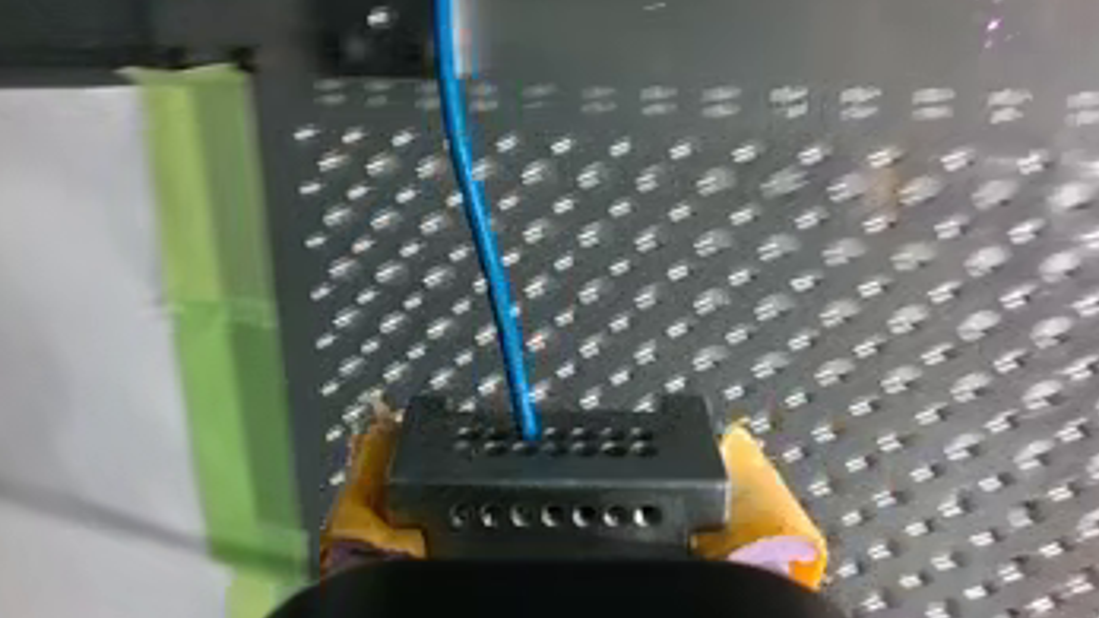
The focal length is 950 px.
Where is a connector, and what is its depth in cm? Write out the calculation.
Location: (555, 464)
Endpoints: (387, 475), (723, 475)
Span in the image = 723 - 387 = 336 px
Real span ≈ 4.0 cm
Depth = focal length · real span / span in the image = 950 · 4.0 / 336 = 11.3 cm
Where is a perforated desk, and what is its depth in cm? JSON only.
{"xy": [973, 293], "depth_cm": 28.6}
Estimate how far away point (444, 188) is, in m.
0.335
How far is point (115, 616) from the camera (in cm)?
47.3
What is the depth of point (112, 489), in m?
0.442
